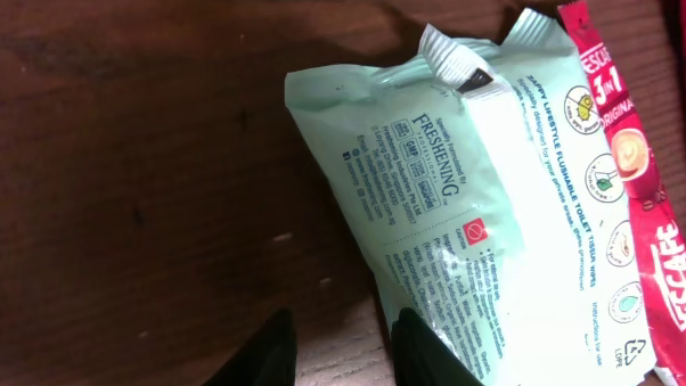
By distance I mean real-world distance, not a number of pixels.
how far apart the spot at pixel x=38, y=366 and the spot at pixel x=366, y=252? Approximately 3 in.
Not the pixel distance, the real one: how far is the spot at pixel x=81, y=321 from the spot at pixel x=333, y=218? It's about 3 in.
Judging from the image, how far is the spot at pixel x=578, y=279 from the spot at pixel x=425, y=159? Somewhere around 2 in.
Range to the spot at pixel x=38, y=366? Estimated at 4 in.
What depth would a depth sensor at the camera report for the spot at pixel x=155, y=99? 4 in.
